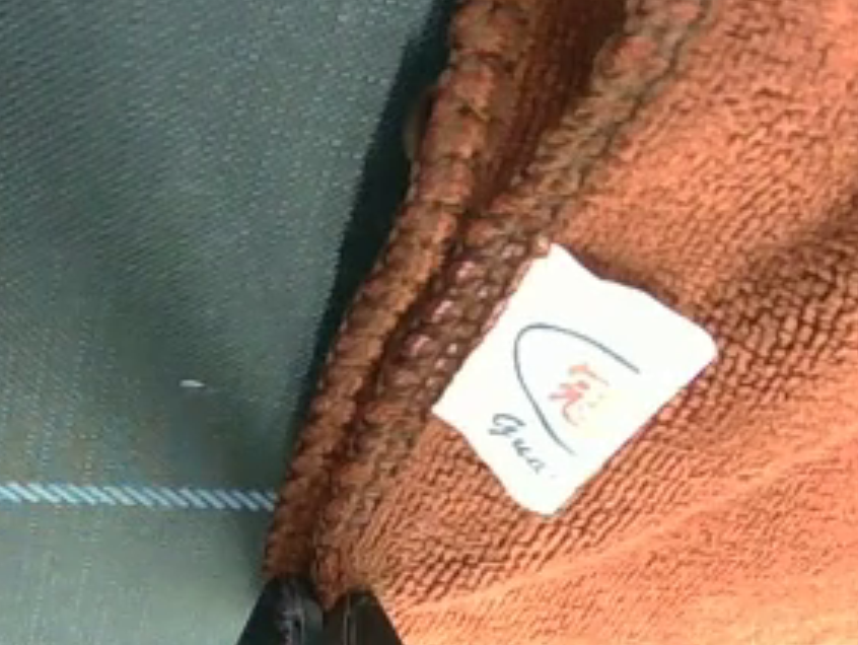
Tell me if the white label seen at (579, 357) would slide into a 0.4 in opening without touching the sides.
no

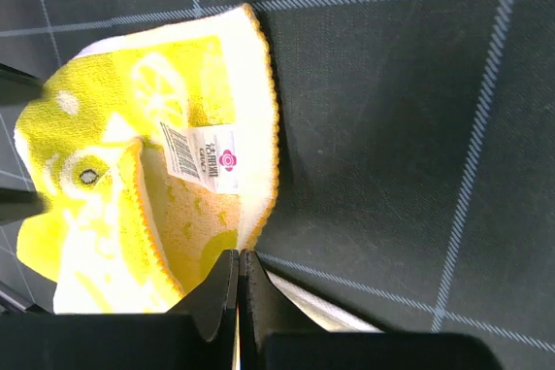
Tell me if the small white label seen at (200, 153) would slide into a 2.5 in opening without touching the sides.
yes

